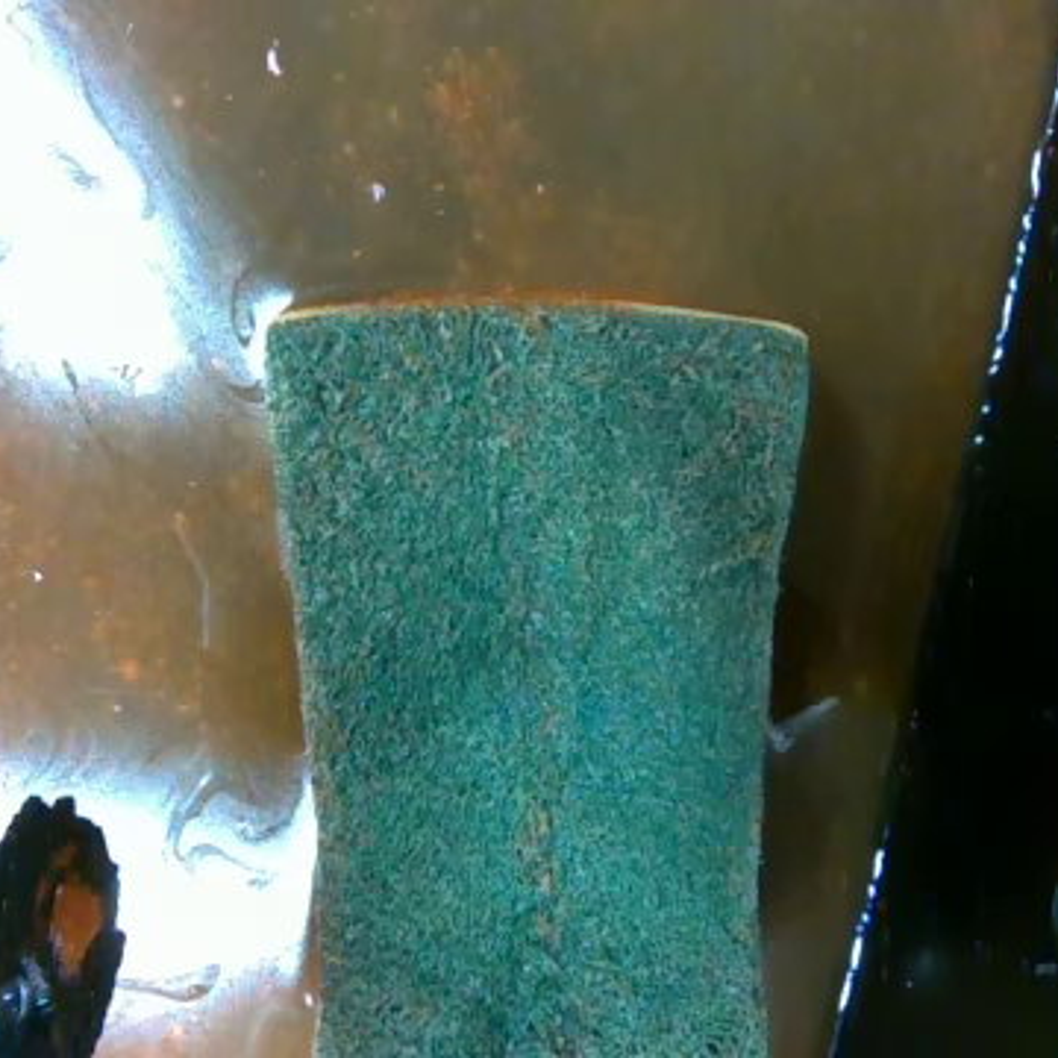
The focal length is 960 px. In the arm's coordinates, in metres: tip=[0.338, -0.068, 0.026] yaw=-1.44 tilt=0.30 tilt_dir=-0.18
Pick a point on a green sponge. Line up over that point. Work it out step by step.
Green sponge: pixel (542, 680)
Going straight down, the gripper lands at: (575, 843)
Offset right in the image ≈ -0.004 m
Offset up in the image ≈ 0.019 m
Image right, in the arm's axes = (cos(yaw), sin(yaw)) = (cos(-1.44), sin(-1.44)) = (0.130, -0.991)
Image up, in the arm's axes = (-sin(yaw), cos(yaw)) = (0.991, 0.130)
Move = offset right × image right + offset up × image up = -0.004 × (0.130, -0.991) + 0.019 × (0.991, 0.130) = (0.018, 0.006) m
New position = tip + move = (0.338, -0.068) + (0.018, 0.006) = (0.356, -0.062) m
Length of the move = √(0.018² + 0.006²) = 0.019 m
Lined up already (within 0.02 m)? 0.019 < 0.02, so yes
